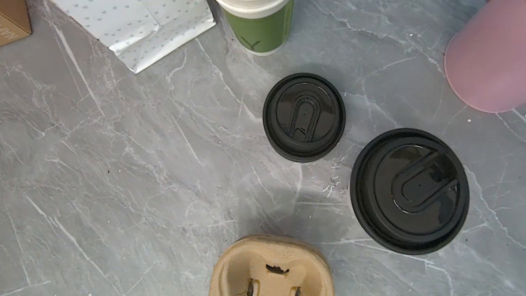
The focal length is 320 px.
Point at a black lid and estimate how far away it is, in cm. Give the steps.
Location: (408, 176)
Endpoints: (350, 191), (468, 191)
Size in the image = 468 - 350 = 118 px
Physical size ~ 8.3 cm
Depth = focal length * physical size / size in the image = 320 * 8.3 / 118 = 22.5 cm
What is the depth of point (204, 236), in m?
0.342
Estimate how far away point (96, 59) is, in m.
0.381
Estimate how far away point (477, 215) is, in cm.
34.7
